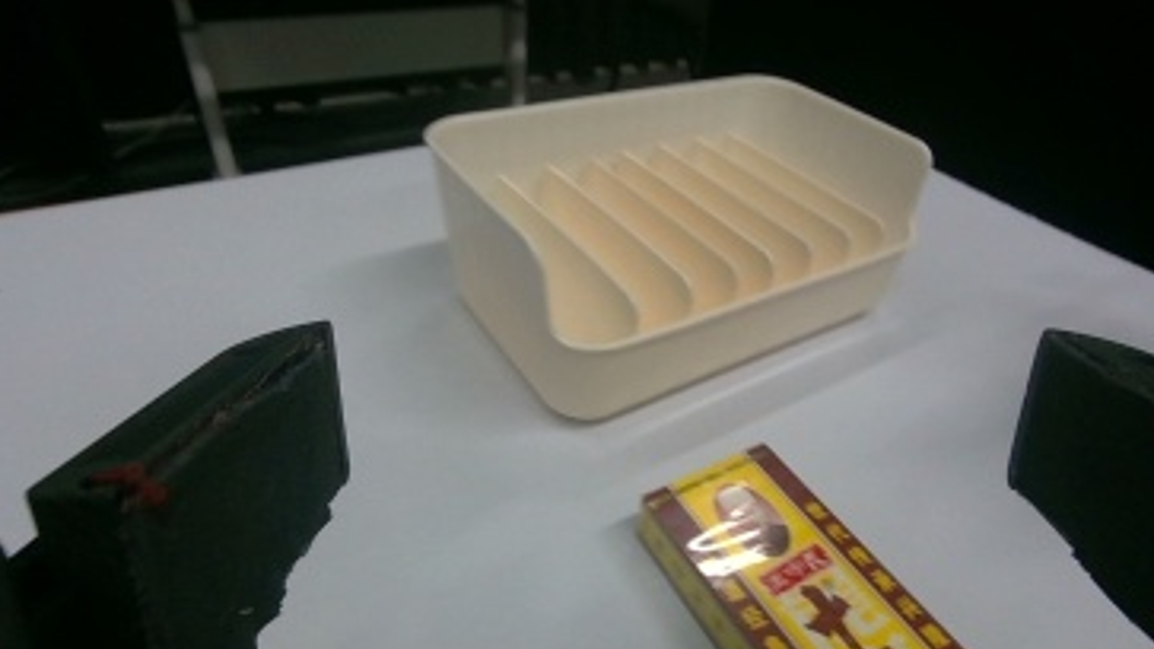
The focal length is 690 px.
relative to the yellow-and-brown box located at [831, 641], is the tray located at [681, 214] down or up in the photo up
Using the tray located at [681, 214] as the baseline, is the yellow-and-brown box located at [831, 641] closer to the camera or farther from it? closer
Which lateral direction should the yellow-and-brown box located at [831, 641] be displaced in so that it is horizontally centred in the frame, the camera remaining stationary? left
